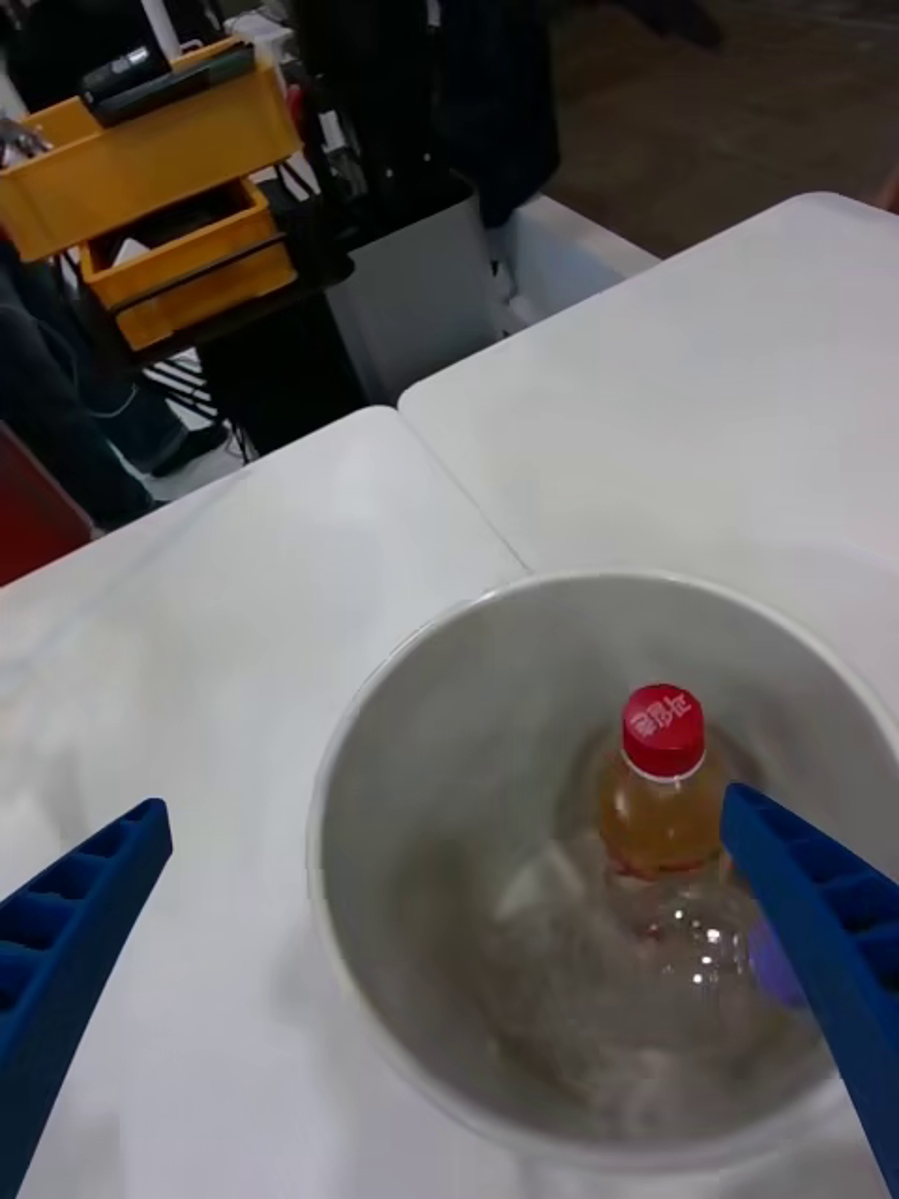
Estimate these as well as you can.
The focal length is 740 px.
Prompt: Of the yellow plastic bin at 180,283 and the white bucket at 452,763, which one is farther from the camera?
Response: The yellow plastic bin, it's more distant.

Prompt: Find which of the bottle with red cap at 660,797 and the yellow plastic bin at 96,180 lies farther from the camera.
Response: I'd go with the yellow plastic bin.

